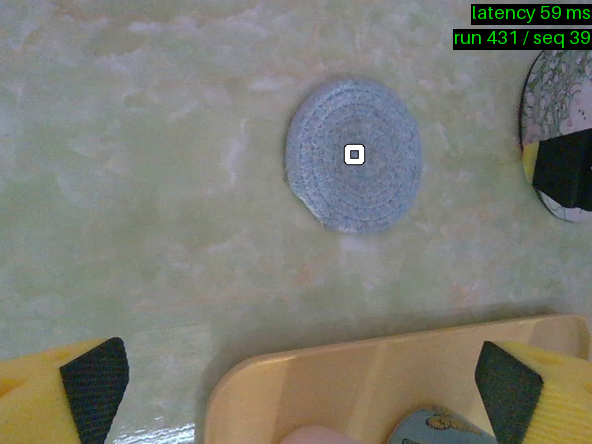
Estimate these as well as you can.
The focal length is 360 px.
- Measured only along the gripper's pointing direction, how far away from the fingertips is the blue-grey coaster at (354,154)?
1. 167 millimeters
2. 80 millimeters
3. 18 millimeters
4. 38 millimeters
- 1.
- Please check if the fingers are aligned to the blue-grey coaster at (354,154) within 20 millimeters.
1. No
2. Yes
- 1.
